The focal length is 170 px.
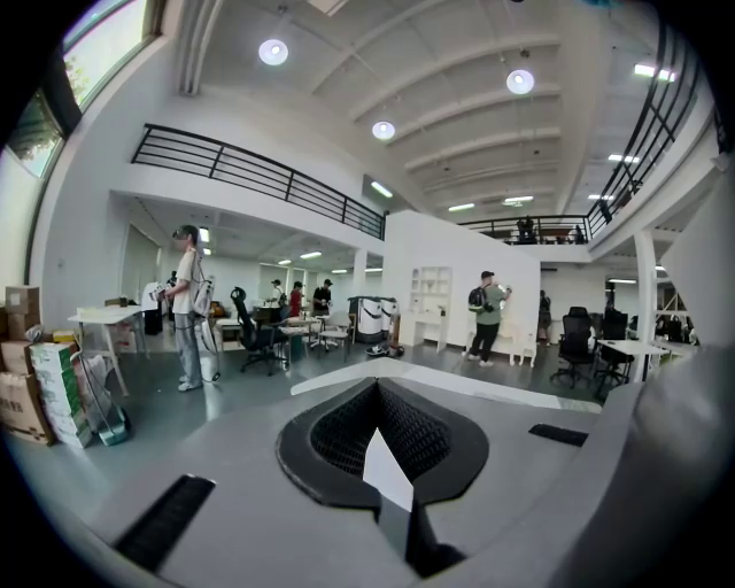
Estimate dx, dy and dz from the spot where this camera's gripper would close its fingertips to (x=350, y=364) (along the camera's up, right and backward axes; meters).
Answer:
(-1.042, -0.326, -2.429)

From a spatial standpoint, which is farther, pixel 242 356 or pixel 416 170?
pixel 416 170

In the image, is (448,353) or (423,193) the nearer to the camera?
(448,353)

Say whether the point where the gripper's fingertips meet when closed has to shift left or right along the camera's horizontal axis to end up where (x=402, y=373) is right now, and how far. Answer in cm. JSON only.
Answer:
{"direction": "right", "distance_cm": 14.8}

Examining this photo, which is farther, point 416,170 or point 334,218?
point 416,170

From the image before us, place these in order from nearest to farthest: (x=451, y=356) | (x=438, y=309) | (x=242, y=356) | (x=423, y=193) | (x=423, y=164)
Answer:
(x=242, y=356) < (x=451, y=356) < (x=438, y=309) < (x=423, y=164) < (x=423, y=193)

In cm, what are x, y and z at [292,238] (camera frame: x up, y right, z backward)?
(142.5, -204.5, -414.0)

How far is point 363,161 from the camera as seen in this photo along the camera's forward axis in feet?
14.550

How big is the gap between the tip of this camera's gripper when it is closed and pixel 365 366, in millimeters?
833

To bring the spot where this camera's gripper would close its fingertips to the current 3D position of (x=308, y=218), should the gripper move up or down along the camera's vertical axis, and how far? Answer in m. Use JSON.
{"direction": "up", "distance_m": 1.621}

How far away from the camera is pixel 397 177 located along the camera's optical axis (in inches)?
219.50

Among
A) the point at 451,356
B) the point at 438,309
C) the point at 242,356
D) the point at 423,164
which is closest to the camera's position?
the point at 242,356

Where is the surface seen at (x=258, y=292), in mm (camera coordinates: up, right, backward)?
(49, -4961, -6871)

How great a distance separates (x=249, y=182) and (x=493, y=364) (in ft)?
18.248

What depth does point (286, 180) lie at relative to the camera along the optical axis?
2999 millimetres

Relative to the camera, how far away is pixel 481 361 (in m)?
2.631

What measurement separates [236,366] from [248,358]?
0.700ft

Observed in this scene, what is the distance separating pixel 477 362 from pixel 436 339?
4.372 feet

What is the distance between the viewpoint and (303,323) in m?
3.129

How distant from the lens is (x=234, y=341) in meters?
2.585

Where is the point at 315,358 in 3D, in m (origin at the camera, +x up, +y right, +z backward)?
(-1.057, -0.907, -2.623)

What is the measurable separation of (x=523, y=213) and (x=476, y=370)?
7.687 meters

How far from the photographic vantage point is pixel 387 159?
199.67 inches

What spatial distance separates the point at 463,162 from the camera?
4805 millimetres

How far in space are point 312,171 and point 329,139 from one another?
47.34 inches

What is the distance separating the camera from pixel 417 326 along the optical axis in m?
3.876

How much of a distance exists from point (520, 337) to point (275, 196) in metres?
5.582
